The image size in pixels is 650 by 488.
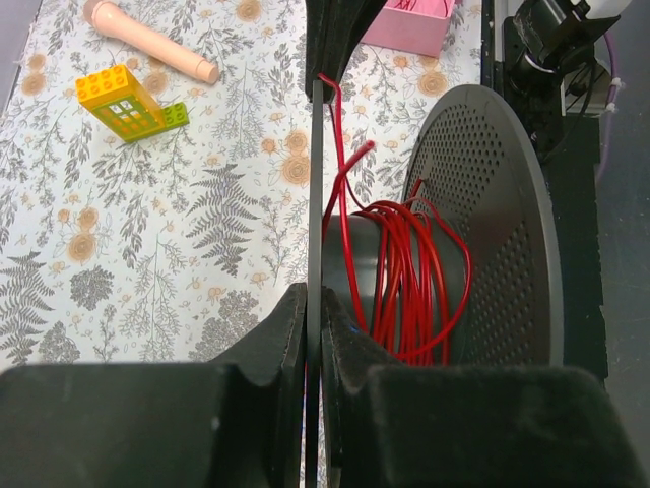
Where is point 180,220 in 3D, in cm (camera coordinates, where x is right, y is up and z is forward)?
(-18.4, 3.7, 53.6)

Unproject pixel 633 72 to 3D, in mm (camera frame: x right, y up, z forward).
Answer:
(419, 232, 522)

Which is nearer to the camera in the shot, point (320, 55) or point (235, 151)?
point (320, 55)

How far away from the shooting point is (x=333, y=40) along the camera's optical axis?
0.172 metres

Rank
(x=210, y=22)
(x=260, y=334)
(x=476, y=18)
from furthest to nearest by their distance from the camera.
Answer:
1. (x=210, y=22)
2. (x=476, y=18)
3. (x=260, y=334)

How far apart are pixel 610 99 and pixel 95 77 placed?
2.131ft

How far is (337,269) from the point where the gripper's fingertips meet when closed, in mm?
21

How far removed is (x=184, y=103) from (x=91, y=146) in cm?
15.0

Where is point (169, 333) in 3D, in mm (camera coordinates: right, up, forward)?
(-187, -109, 501)

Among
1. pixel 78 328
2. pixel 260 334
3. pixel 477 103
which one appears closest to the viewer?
pixel 260 334

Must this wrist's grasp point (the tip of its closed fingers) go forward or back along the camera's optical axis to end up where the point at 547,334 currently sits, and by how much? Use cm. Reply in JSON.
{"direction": "back", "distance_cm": 4.3}

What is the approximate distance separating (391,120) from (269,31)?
0.237 meters

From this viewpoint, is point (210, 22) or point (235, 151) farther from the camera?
point (210, 22)

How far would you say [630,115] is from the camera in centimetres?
50.9

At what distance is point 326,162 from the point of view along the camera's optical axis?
53.1 centimetres

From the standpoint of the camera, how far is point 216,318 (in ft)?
1.639

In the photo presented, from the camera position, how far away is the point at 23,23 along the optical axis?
643mm

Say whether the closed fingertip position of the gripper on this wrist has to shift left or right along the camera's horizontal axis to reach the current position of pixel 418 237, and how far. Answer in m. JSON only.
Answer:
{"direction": "right", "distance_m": 0.045}

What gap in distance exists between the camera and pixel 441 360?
0.161 metres

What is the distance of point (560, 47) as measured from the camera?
41.6 cm

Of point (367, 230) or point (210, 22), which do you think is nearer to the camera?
point (367, 230)

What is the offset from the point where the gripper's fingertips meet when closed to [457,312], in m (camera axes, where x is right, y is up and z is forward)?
(0.055, -0.007, 0.003)

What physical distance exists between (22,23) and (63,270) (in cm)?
43.1

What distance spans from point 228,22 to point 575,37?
467mm

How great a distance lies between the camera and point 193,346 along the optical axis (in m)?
0.494

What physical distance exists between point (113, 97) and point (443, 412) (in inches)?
21.63

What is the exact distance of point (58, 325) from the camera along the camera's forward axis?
1.701 feet
